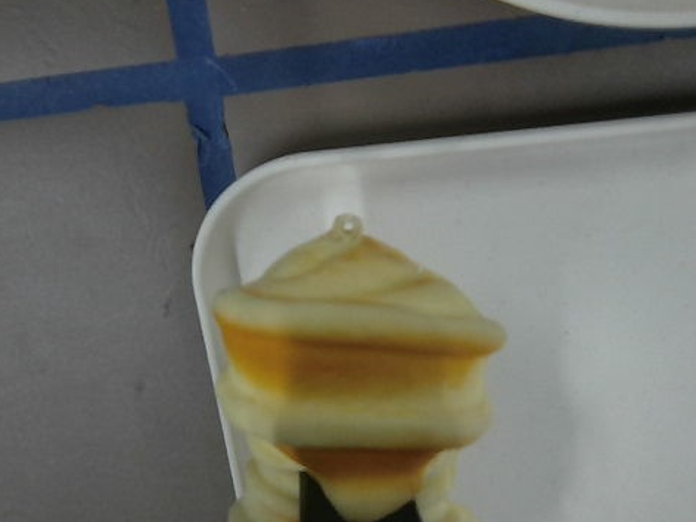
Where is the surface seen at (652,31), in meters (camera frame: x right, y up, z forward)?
(0.075, 0.057, 0.174)

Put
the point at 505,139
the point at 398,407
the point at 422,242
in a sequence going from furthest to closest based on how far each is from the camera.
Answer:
the point at 422,242 → the point at 505,139 → the point at 398,407

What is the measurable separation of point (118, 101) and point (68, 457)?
0.122 m

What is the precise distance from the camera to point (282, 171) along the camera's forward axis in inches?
7.03

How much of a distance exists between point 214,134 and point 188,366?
7.4cm

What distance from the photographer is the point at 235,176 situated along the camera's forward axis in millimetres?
189

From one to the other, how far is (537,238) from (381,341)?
79 millimetres

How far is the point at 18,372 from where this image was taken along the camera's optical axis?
21.3cm

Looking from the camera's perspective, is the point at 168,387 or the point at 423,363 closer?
the point at 423,363

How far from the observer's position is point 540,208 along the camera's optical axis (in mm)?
190

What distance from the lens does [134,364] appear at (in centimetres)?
21.1

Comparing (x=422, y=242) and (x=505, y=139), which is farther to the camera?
(x=422, y=242)

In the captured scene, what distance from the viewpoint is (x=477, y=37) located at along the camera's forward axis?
0.574 feet

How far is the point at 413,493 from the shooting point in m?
0.136

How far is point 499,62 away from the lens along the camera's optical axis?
0.177 m

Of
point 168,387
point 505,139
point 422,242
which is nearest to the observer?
point 505,139

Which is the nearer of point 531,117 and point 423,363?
point 423,363

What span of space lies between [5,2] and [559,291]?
169mm

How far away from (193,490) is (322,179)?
11.8 cm

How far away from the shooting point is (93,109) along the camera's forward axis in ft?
0.596

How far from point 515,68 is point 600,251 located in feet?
0.185

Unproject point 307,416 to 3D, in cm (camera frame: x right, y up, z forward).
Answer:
(-0.8, -3.0, 13.3)

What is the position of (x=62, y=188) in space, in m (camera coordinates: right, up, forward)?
(-0.081, 0.021, 0.190)
